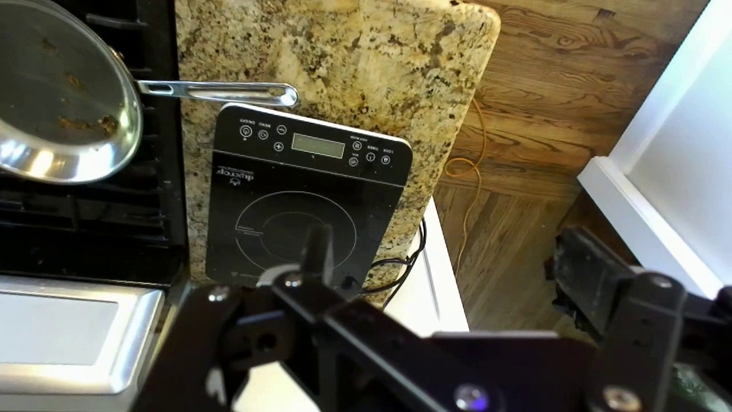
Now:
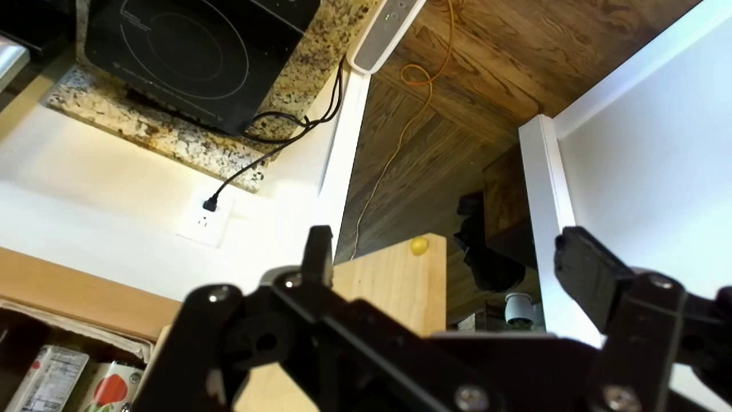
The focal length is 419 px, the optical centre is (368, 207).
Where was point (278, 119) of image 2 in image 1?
[384, 266]
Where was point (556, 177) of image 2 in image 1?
[643, 210]
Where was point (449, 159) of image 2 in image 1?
[519, 229]
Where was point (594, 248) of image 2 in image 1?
on the gripper
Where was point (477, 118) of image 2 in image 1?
[533, 183]
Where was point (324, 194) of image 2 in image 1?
[445, 321]
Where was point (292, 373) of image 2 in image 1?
on the gripper
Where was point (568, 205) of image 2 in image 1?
[673, 234]
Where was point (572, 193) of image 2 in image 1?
[670, 222]
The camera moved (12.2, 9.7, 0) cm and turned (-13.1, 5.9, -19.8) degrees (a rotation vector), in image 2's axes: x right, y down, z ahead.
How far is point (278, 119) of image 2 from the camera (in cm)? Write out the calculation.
In image 1: (384, 266)
Lens distortion: small
Without the rotation = (384, 266) rotated by (13.1, -5.9, 19.8) degrees = (337, 166)
Parallax in x = 337 - 278 = 59 px
Pixels from centre = 337 - 368 = -31 px
Depth = (focal length * move right - pixels from centre * move ahead) / parallax = (419 * 12.2 - (-31) * 0) / 59 = (5111.8 - 0) / 59 = 5111.8 / 59 = 86.6 cm
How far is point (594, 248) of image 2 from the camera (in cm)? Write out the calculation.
In image 1: it moves with the camera, so can't triangulate
Depth by eye: about 13.8 cm
